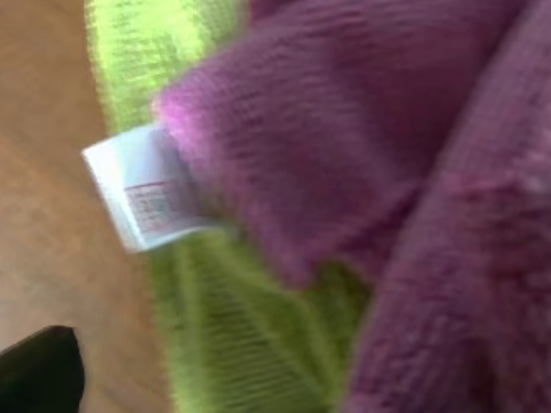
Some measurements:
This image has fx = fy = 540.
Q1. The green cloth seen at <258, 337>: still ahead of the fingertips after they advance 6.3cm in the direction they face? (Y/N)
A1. N

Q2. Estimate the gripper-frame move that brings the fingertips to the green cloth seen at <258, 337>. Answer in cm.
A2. You'd move 1.2cm to the left, 2.3cm down and 2.9cm forward.

